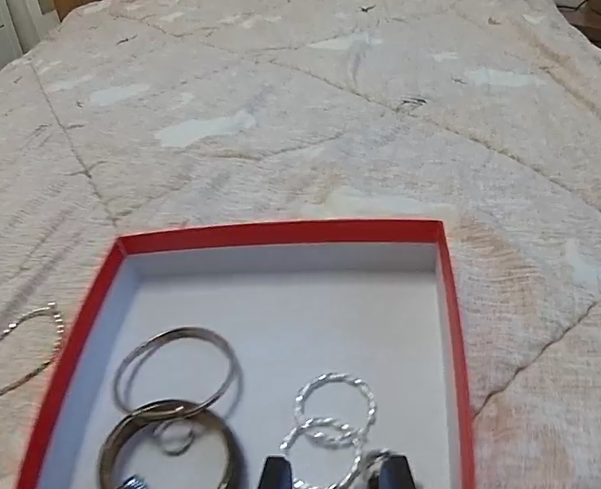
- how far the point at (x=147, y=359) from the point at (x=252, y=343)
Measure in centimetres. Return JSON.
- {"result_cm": 6.5}
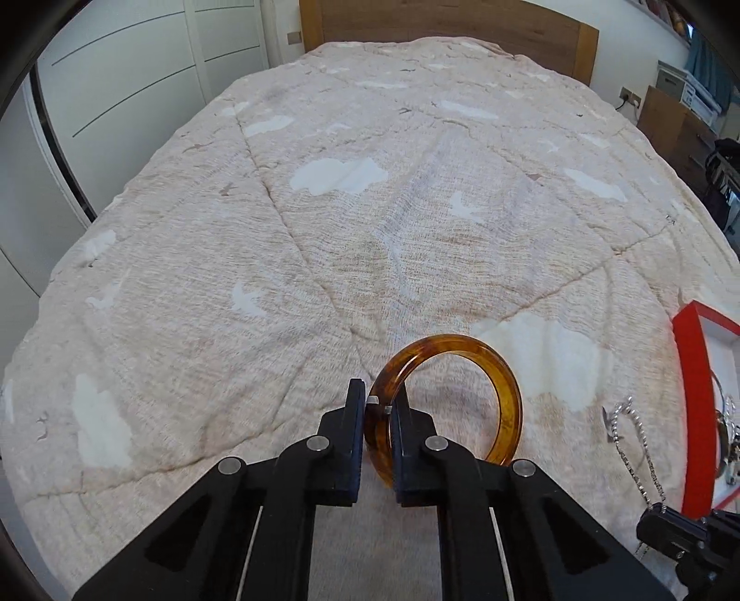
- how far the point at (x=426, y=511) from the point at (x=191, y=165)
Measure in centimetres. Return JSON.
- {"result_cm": 51.2}
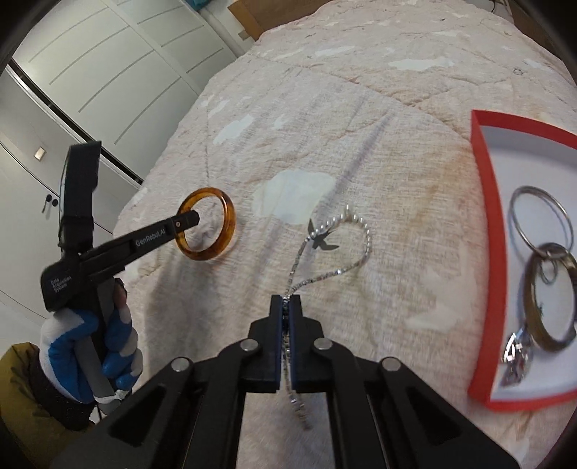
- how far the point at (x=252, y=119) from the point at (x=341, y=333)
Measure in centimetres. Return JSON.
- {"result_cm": 37.3}
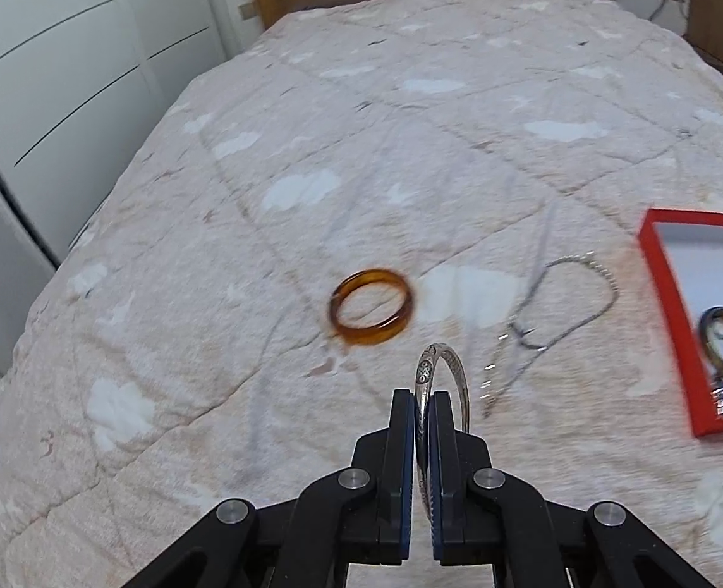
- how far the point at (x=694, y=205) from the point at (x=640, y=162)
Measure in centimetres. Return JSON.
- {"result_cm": 10.2}
